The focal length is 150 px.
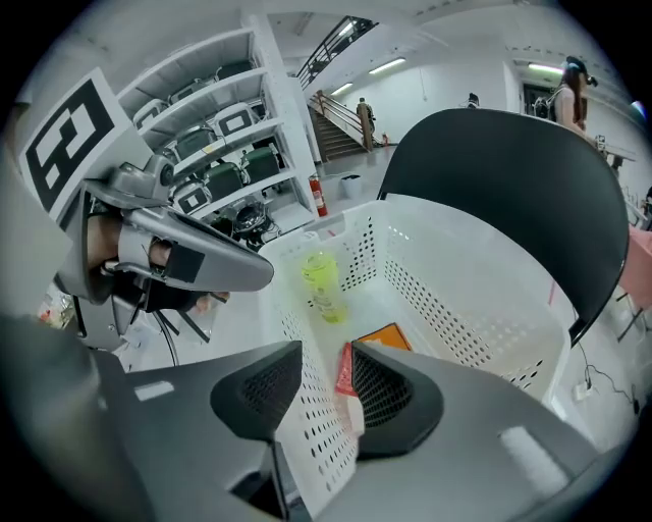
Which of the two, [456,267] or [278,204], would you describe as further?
[278,204]

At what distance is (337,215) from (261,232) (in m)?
1.212

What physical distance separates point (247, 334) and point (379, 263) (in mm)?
897

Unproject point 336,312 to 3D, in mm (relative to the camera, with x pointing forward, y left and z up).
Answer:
(313, -22, -97)

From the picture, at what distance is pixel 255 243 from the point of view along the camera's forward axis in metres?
1.277

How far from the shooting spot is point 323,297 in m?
0.268

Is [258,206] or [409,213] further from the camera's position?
[258,206]

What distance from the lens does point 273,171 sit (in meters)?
1.113

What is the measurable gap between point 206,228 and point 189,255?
0.146 feet

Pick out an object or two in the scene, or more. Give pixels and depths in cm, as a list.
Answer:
- red packet (344, 372): 24.8 cm

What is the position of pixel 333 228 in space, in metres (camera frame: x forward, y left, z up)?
(0.281, -0.014, 0.069)

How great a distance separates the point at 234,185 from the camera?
105.3 cm

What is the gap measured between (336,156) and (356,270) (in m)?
4.131

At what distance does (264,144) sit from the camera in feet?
4.943

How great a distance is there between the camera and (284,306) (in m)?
0.231

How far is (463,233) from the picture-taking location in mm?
207

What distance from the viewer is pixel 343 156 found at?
349.6cm

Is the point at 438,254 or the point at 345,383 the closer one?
the point at 438,254
